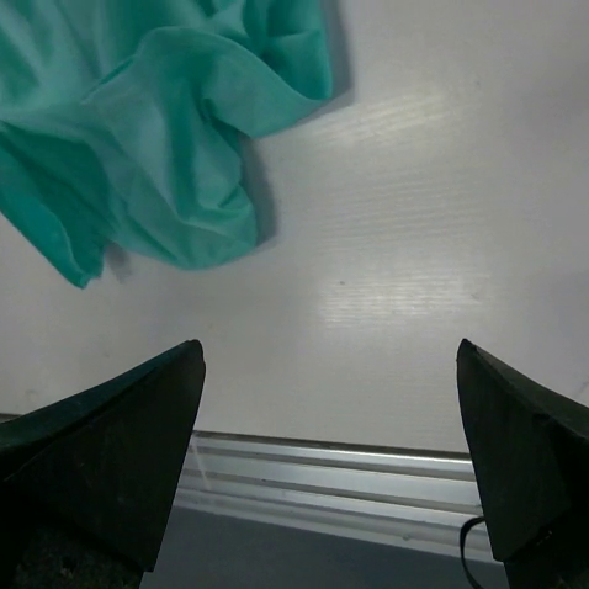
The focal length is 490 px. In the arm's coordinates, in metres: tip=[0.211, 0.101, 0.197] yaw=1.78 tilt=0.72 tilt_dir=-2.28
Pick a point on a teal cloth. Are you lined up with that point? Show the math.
Teal cloth: at (109, 107)
Where the gripper would land if lowered vertically: (478, 238)
Offset right in the image ≈ -0.217 m
Offset up in the image ≈ 0.080 m
Image right, in the arm's axes = (cos(yaw), sin(yaw)) = (cos(1.78), sin(1.78)) = (-0.208, 0.978)
Image up, in the arm's axes = (-sin(yaw), cos(yaw)) = (-0.978, -0.208)
Move = offset right × image right + offset up × image up = -0.217 × (-0.208, 0.978) + 0.080 × (-0.978, -0.208) = (-0.033, -0.229) m
New position = tip + move = (0.211, 0.101) + (-0.033, -0.229) = (0.178, -0.128) m
Length of the move = √((-0.033)² + (-0.229)²) = 0.231 m
Lined up (within 0.02 m)? 0.231 ≥ 0.02, so no
